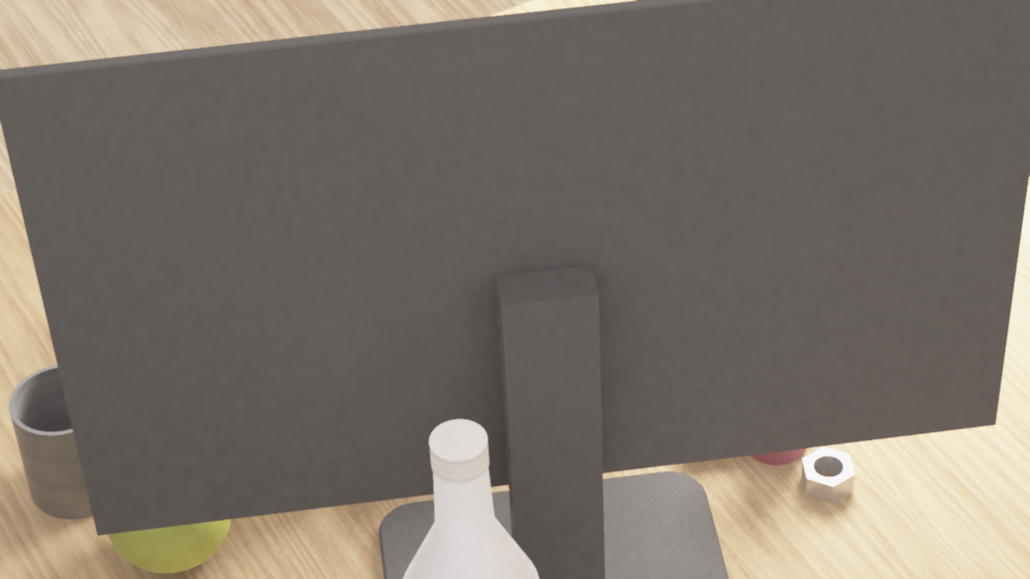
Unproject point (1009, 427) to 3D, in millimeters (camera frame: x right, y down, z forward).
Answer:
(339, 95, 1619)

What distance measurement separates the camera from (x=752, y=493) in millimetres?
1582

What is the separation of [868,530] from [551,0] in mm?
651

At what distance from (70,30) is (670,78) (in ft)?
6.620

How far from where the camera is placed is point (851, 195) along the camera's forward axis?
1330 mm

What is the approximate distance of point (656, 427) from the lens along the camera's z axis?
1.433 m

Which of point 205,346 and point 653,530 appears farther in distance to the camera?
point 653,530

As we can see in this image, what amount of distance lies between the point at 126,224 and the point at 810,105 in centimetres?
37.7

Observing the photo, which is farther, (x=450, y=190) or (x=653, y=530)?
(x=653, y=530)

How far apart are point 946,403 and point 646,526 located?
0.222 meters

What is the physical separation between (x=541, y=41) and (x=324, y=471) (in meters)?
0.331

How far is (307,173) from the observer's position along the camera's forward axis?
4.164 ft

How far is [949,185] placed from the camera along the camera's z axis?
1335mm

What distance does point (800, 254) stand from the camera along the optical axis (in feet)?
4.445

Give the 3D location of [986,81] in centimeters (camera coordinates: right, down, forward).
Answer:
(25.8, -11.4, 128.8)

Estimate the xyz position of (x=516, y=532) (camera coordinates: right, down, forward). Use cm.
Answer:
(0.1, 14.9, 144.0)

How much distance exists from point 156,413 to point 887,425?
44.8 centimetres

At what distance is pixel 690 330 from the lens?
54.45 inches

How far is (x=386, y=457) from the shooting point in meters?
1.420

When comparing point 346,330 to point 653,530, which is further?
point 653,530

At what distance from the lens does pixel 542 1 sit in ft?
6.627
